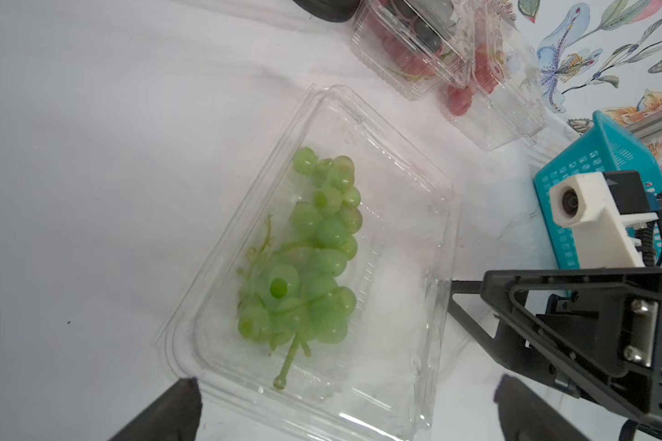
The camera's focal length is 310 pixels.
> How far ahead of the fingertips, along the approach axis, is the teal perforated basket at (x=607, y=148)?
300 millimeters.
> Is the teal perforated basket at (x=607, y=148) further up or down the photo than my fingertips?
Up.
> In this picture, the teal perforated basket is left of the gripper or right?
Right.
